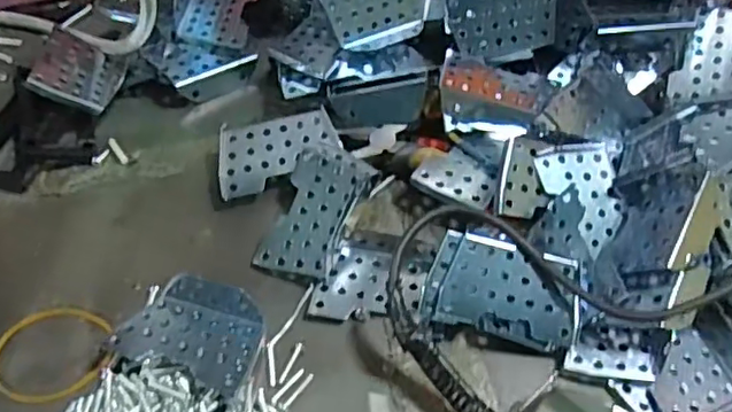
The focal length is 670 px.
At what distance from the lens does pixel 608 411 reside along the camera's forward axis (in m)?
0.290

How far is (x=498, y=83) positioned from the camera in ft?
1.317

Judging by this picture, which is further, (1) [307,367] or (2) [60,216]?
(2) [60,216]

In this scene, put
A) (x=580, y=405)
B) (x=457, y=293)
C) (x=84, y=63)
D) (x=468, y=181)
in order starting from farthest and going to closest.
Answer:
1. (x=84, y=63)
2. (x=468, y=181)
3. (x=457, y=293)
4. (x=580, y=405)

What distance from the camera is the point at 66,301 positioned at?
1.169 feet

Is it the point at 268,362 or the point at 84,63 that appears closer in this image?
the point at 268,362

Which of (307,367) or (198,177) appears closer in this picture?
(307,367)

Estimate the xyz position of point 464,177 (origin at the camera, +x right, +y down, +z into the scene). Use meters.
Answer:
(0.057, -0.016, 0.381)

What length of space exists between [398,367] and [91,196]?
0.681ft

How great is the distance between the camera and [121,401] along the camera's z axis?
0.316 m

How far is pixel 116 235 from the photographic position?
0.382 meters

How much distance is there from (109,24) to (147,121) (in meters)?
0.106

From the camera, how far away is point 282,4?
0.476 m

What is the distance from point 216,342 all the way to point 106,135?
17.2 centimetres

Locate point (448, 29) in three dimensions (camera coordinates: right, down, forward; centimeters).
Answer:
(5.7, -11.9, 45.2)

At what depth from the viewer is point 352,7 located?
430 millimetres

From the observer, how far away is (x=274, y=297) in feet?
1.172

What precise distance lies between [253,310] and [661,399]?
0.683ft

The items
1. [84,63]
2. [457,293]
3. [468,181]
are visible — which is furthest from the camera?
[84,63]

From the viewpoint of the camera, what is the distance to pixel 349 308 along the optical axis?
0.353 metres

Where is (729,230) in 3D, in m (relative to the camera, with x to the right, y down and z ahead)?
(0.193, 0.013, 0.348)

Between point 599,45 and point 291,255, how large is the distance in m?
0.235

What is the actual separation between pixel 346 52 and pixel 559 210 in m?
0.173
